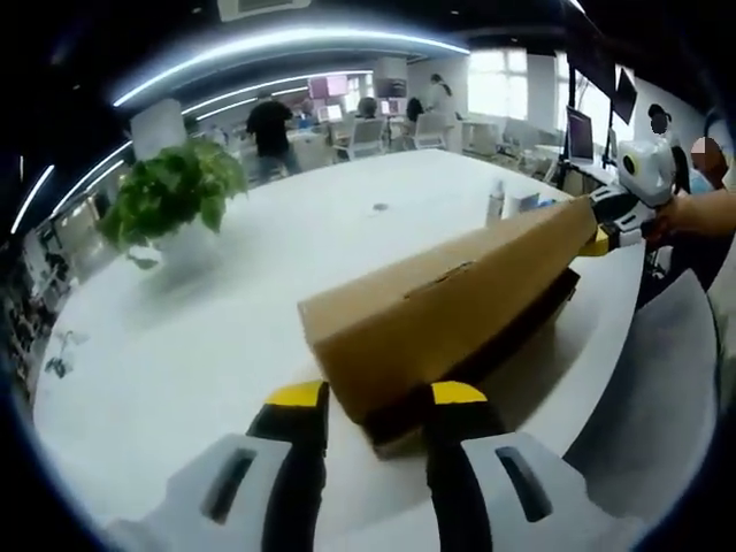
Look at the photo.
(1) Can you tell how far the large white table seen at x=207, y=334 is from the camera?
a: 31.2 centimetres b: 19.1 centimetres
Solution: a
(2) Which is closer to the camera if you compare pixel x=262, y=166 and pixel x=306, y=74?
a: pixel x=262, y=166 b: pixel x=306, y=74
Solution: a
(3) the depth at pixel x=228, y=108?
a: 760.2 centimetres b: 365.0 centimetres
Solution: b
